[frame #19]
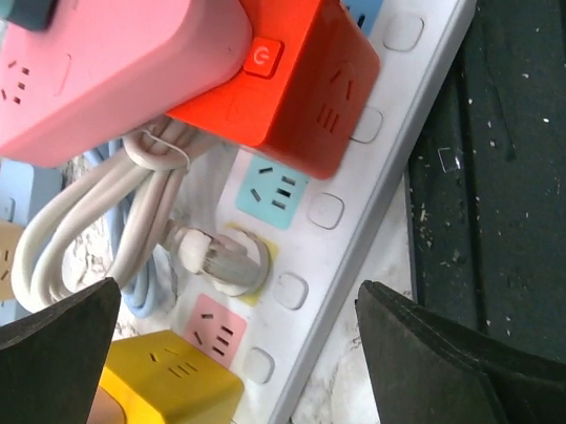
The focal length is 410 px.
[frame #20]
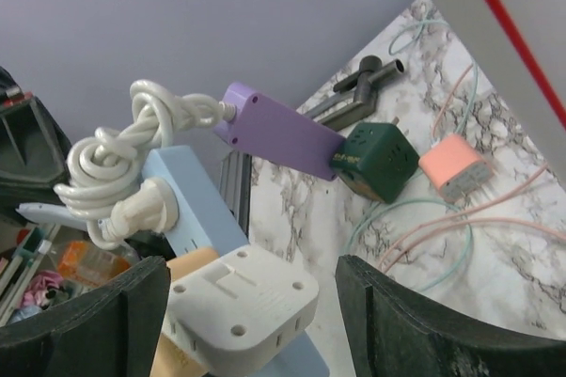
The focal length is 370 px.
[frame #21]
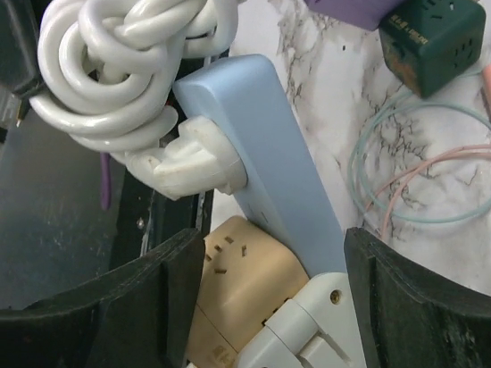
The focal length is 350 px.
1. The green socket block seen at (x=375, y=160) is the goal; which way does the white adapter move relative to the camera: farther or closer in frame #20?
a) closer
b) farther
b
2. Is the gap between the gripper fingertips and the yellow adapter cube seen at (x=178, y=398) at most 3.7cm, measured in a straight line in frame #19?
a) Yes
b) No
b
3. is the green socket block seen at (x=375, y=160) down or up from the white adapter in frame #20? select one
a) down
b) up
b
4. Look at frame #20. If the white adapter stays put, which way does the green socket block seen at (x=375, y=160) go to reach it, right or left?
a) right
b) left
b
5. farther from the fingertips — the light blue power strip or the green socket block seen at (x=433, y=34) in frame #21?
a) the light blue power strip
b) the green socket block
b
